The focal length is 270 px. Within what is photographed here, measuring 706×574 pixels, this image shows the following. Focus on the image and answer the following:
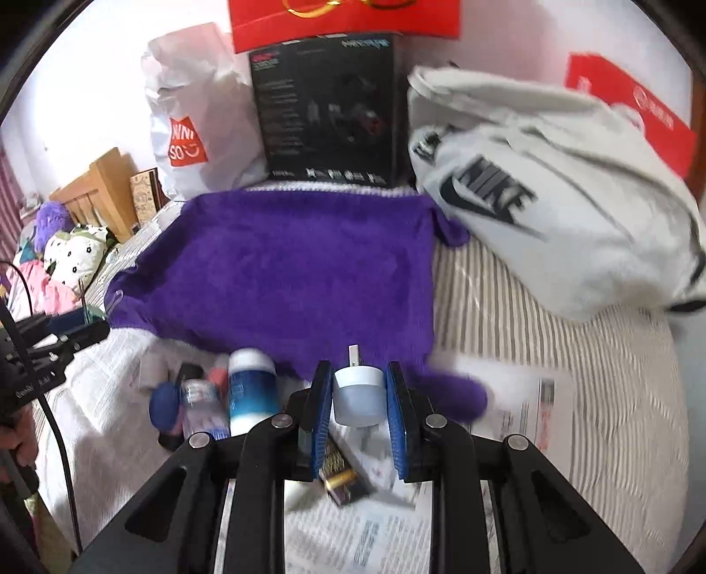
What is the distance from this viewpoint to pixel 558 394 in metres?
0.16

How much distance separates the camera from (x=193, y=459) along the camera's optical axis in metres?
0.06

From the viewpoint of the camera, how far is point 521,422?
6.30 inches

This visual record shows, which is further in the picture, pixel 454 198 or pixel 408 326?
pixel 454 198

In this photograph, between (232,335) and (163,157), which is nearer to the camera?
(232,335)

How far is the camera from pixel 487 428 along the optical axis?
163 mm

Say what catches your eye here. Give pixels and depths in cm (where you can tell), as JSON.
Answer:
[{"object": "newspaper", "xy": [374, 530], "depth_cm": 12.5}, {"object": "clear bottle", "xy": [200, 406]}, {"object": "blue-and-white bottle", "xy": [251, 393], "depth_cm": 15.8}, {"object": "wooden headboard", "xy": [101, 190]}, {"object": "gold tube", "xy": [339, 479], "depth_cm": 14.4}, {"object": "purple plush", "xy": [50, 220]}]

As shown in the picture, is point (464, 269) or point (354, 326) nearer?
point (354, 326)

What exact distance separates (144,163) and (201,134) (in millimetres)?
566

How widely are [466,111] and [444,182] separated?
0.303ft

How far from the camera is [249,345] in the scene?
181mm

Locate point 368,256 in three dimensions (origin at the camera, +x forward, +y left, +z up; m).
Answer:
(0.276, -0.010, 0.045)

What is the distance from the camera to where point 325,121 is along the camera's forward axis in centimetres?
31.8

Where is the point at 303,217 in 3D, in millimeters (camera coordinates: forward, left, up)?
(322, 69, 103)

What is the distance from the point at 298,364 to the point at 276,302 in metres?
0.08

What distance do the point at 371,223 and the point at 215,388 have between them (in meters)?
0.24

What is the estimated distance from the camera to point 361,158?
353 millimetres

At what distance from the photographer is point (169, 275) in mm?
278
